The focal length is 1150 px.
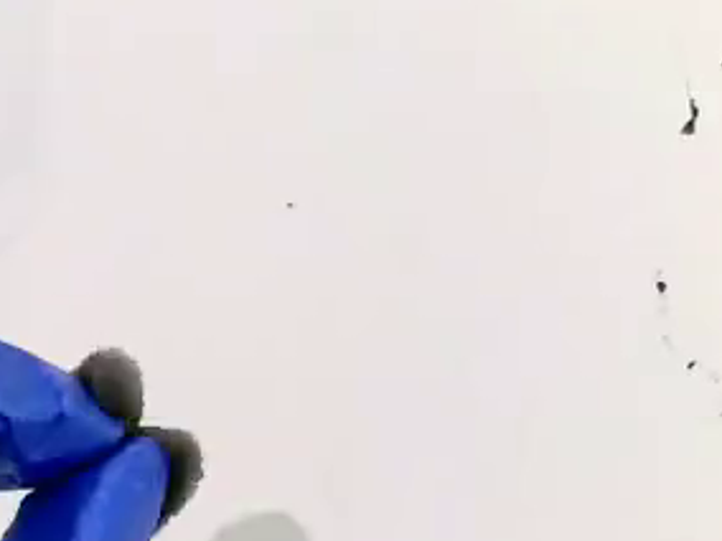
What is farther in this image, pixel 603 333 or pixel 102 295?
pixel 102 295

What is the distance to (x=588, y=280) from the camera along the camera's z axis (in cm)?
13.8

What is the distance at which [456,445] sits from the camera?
5.49 inches

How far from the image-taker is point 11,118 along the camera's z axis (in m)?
0.222

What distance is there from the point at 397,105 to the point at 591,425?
0.058 metres

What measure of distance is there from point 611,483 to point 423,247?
4.2 centimetres

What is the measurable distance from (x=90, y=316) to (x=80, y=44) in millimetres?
61

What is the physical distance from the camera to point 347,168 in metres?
0.167

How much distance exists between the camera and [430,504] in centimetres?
13.8

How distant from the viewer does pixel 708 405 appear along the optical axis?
0.409 ft

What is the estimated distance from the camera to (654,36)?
146mm

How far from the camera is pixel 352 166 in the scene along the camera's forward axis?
167 mm

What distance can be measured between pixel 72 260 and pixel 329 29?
0.193 ft

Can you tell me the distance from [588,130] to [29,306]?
4.03 inches

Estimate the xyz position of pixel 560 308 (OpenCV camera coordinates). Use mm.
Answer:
(23, 5, 139)

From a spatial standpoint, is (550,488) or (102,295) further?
(102,295)

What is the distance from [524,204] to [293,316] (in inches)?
1.43

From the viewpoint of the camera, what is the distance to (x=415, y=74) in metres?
0.167

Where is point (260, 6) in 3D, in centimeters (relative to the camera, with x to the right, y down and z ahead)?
(-1.7, -4.4, 19.3)

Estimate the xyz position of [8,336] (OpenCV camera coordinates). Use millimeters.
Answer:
(-62, 11, 197)

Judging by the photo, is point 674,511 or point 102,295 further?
point 102,295
